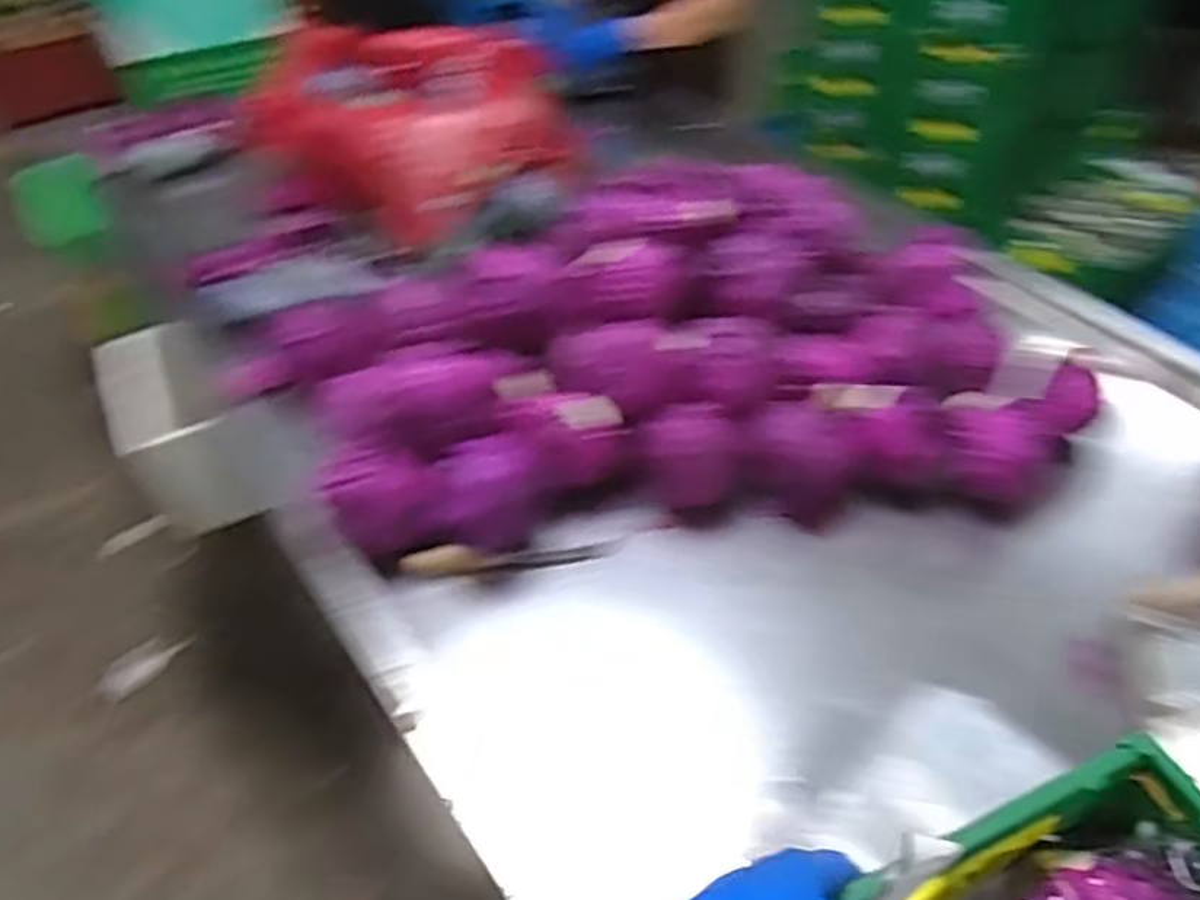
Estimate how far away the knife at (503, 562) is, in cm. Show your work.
Edges: (398, 564), (607, 553)
Real size parallel to the image plane: about 23.1 cm
Size in the image = sqrt((607 - 398)^2 + (564 - 553)^2) = 209 px
Focal length: about 870 px
Depth = focal length * real size / size in the image = 870 * 23.1 / 209 = 96.2 cm
